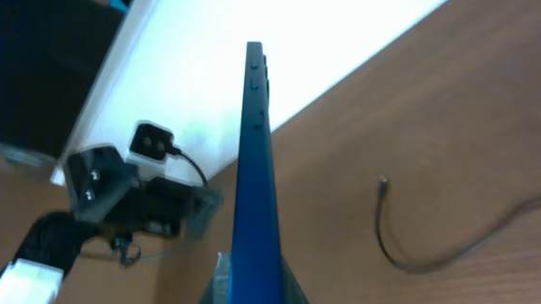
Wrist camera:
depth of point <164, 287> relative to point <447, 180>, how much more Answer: 51.5 centimetres.
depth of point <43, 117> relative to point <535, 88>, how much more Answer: 67.8 centimetres.
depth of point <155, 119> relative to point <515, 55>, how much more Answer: 34.9 centimetres.
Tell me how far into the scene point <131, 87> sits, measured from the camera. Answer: 65.2 centimetres.
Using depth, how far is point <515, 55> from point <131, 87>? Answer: 65.6 centimetres.
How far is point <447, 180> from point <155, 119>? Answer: 61.9 centimetres.
